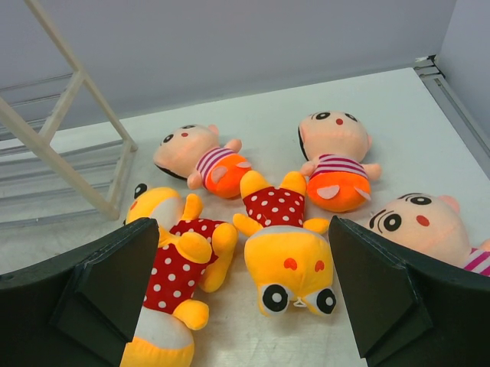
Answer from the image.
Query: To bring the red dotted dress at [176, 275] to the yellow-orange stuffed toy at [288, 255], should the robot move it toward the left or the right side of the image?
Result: right
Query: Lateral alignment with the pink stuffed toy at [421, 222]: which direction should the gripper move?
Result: right
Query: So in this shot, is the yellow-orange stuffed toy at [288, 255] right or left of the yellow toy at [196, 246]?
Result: right
